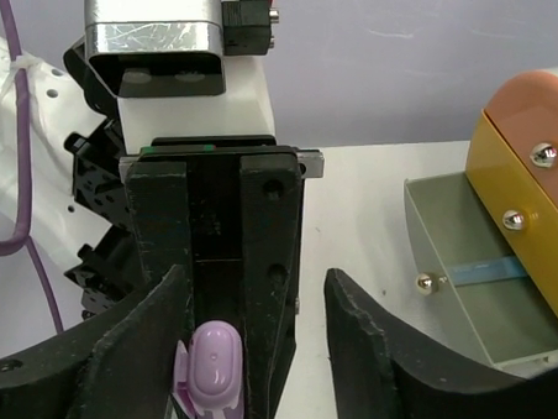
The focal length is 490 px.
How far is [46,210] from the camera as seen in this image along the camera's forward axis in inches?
15.98

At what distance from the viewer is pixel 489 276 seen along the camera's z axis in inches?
19.71

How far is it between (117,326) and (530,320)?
474 mm

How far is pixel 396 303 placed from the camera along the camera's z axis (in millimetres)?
530

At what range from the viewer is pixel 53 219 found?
408 mm

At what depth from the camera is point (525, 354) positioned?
43.8 centimetres

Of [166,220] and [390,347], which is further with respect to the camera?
[166,220]

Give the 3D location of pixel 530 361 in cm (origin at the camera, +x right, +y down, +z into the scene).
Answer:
(20.2, 12.2, 38.4)

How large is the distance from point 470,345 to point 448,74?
0.40 metres

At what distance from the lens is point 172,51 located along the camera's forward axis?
143mm

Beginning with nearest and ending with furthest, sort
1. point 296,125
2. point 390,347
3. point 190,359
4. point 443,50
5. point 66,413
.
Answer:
point 66,413, point 390,347, point 190,359, point 443,50, point 296,125

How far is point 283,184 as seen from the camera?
0.576 ft

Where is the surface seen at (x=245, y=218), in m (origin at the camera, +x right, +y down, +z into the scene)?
(-0.012, 0.003, 0.177)

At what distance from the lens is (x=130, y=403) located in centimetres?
9.0

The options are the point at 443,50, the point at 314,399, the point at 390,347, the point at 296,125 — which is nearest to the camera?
the point at 390,347

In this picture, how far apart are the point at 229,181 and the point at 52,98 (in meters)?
0.19

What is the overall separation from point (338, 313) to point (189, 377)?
43 mm

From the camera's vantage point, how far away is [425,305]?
0.52 metres

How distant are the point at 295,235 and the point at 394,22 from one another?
519mm

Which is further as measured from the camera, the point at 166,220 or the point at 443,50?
the point at 443,50

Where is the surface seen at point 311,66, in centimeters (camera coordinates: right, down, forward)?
(4.4, -19.5, 66.5)

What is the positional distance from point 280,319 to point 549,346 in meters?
0.37

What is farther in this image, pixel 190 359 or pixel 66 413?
pixel 190 359
